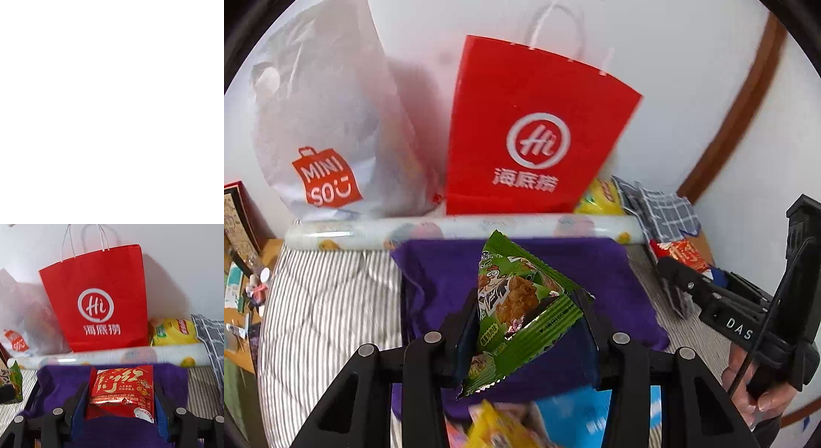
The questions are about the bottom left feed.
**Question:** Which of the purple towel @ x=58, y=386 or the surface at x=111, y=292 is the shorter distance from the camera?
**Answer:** The surface at x=111, y=292 is in front.

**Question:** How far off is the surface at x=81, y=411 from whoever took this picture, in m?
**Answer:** Roughly 0.082 m from the viewpoint.

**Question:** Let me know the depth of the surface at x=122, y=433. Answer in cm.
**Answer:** Roughly 20.3 cm from the viewpoint.

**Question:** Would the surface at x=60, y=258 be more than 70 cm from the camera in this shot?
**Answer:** No

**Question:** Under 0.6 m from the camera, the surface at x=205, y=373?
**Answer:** Yes

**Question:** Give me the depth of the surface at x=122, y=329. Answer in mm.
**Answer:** About 323 mm from the camera.

